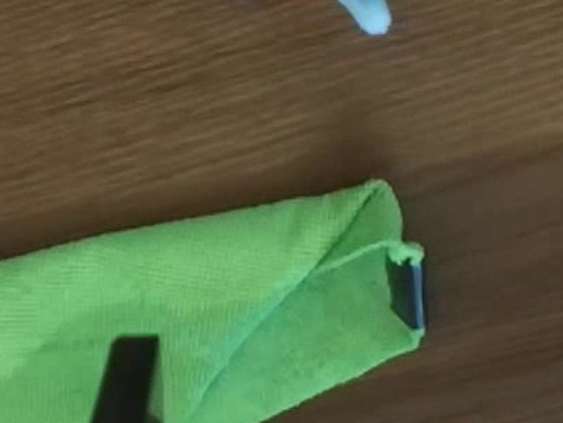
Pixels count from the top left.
lens-to-towel at (35,323) distance:
354 millimeters.
range the towel at (35,323) to the spot at (2,297):
15 millimeters.
the spot at (381,329) distance from lens:
360 millimeters.
